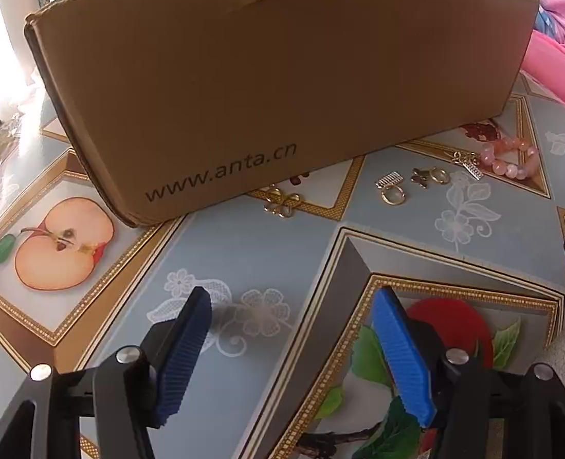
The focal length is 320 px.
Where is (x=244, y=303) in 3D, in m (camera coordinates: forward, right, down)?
(0.127, -0.016, 0.030)

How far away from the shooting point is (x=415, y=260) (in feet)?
0.446

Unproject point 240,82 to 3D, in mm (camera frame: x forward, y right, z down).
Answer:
(112, -16, -56)

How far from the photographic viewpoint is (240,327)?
12.1 cm

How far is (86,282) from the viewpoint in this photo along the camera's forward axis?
13.2 cm

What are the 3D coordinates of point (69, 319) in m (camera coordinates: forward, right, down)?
(0.119, -0.100, 0.043)

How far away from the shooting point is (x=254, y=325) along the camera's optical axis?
0.121m

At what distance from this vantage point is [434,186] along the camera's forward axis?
163mm

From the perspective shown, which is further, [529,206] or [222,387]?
[529,206]

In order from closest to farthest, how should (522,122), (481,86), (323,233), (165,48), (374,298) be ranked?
(165,48), (374,298), (323,233), (481,86), (522,122)

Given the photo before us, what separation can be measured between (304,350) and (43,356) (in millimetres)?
120

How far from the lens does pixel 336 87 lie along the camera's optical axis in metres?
0.132

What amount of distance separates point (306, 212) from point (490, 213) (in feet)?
0.347

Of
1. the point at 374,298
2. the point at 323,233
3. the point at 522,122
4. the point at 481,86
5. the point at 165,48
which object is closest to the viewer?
the point at 165,48

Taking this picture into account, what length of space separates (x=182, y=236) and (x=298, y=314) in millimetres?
68

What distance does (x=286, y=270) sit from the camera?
0.136 meters

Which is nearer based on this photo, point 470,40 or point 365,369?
point 365,369

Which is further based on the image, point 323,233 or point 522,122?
point 522,122

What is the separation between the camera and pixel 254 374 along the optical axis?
109mm

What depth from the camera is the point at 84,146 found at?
10.3cm

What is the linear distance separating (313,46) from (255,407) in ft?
0.458

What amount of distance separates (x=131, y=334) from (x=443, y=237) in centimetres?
15.1

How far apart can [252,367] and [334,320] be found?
3.7cm
